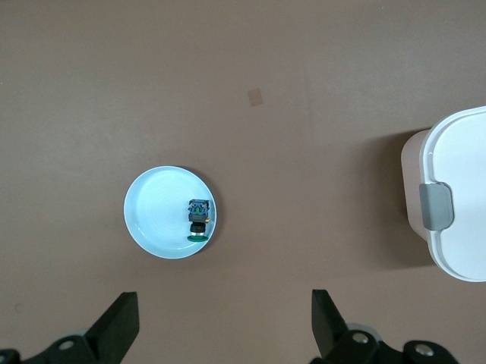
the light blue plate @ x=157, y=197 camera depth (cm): 58.4
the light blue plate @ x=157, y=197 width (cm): 18.3
